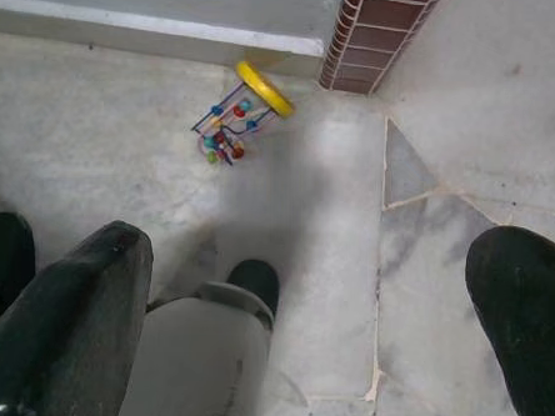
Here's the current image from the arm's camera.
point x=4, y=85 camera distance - 65.7 cm.
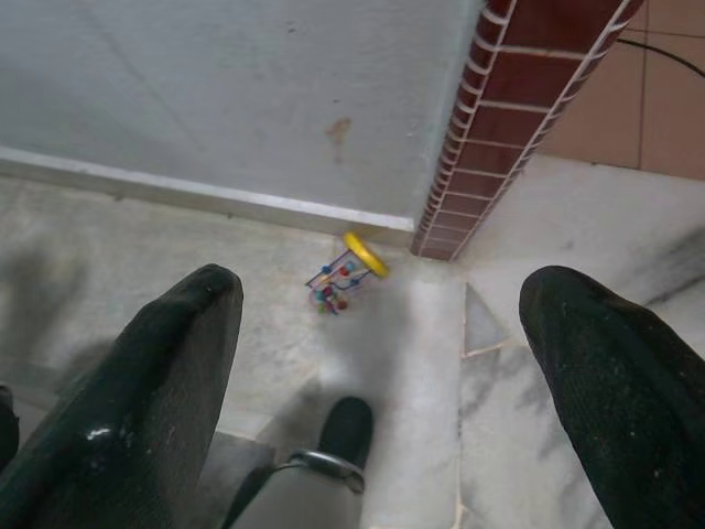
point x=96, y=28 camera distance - 35.9 cm.
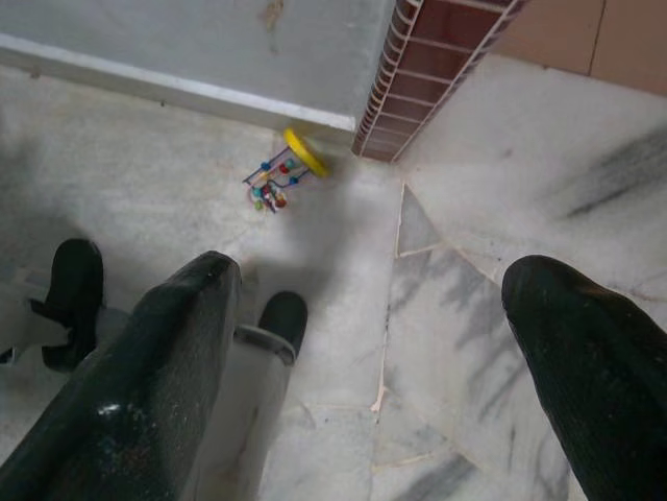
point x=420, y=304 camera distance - 66.3 cm.
